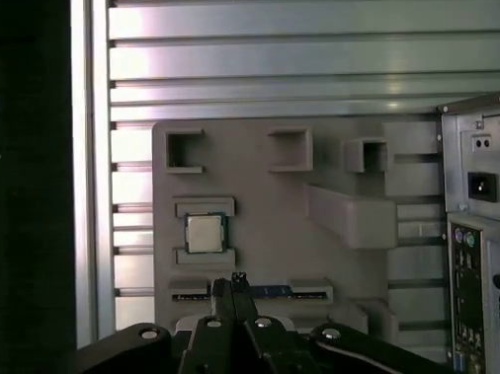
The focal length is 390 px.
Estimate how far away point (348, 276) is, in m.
0.36
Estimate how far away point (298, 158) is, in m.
0.35
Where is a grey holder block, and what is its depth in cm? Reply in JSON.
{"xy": [364, 221], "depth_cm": 22.7}
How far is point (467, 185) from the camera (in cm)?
35.2
